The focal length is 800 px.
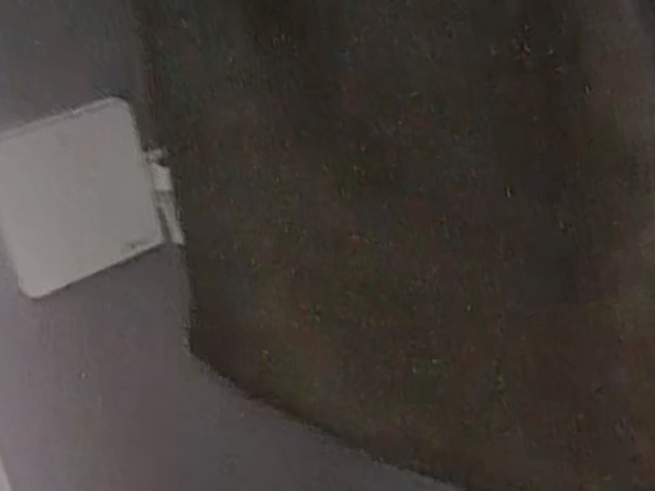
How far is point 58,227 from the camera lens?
1.424ft

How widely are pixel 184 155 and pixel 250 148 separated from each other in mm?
58

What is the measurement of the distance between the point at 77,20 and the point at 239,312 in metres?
0.191

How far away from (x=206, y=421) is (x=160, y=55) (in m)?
0.236

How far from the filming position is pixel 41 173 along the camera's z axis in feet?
1.371

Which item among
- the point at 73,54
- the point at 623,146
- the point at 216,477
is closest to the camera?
the point at 623,146

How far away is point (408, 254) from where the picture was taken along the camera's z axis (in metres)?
0.384

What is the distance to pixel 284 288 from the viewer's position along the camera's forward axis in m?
0.464

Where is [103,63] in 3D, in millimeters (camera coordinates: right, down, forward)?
(-124, -100, 433)

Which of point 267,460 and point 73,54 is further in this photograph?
point 267,460

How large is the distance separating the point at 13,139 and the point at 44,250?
65mm

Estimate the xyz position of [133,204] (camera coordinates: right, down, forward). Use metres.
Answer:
(-0.110, -0.024, 0.449)

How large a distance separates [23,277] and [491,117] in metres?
0.293

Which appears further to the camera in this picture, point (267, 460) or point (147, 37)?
point (267, 460)

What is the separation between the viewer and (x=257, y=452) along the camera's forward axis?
20.13 inches

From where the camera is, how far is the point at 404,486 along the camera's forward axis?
0.499 meters

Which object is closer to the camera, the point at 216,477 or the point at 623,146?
the point at 623,146

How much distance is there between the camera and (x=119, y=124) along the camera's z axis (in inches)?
17.04

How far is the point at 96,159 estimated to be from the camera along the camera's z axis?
431 mm

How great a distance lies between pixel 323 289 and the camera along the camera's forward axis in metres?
0.449

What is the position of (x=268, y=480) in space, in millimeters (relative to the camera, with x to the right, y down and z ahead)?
(-39, 154, 521)

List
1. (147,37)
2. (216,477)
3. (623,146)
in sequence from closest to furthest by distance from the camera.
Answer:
(623,146) → (147,37) → (216,477)

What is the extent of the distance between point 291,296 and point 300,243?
0.040 meters
